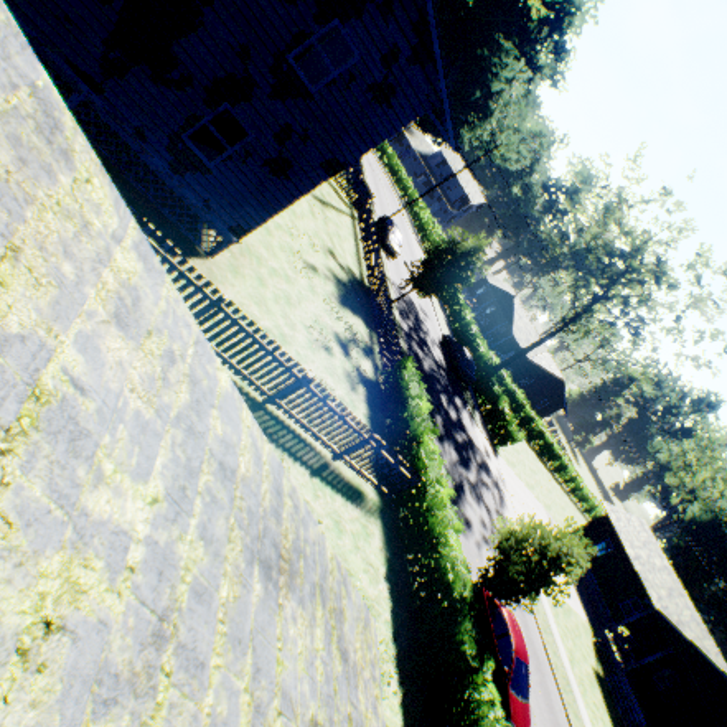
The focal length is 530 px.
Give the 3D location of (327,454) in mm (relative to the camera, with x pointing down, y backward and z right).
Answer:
(2770, -16755, -1029)

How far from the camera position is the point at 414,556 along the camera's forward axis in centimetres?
1711

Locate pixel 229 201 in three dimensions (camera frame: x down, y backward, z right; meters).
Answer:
(-4.68, -15.55, -3.75)

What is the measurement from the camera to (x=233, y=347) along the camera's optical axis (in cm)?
1392

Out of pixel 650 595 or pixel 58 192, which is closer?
pixel 58 192

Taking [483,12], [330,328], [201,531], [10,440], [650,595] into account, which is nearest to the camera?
[10,440]

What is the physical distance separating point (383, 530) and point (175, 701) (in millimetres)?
15753

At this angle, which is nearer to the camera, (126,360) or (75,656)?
(75,656)

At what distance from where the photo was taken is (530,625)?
25.1m

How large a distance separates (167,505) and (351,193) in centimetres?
3850

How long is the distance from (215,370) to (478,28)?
50.6m

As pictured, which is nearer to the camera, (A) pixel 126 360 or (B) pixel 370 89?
(A) pixel 126 360

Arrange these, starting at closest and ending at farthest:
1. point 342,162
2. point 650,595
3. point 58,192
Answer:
1. point 58,192
2. point 342,162
3. point 650,595

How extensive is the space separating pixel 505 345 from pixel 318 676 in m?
63.4

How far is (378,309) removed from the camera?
29267 millimetres

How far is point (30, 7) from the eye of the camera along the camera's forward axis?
12.5m

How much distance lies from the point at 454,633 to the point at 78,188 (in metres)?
15.4

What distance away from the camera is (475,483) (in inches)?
1165

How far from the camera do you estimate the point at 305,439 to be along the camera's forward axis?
16.1 m

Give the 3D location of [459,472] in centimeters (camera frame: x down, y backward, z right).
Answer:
(575, -2799, 521)

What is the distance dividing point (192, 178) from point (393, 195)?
53523mm

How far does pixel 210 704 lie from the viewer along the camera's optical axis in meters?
2.41

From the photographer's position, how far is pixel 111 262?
2542mm
